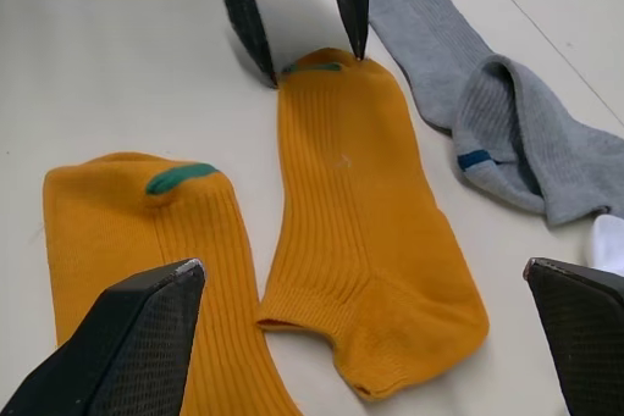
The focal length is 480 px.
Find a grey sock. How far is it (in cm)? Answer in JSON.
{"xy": [523, 151], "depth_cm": 26.7}
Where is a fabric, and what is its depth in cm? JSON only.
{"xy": [371, 276], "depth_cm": 21.4}
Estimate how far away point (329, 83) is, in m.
0.282
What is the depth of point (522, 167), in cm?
26.4
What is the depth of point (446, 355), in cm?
19.4
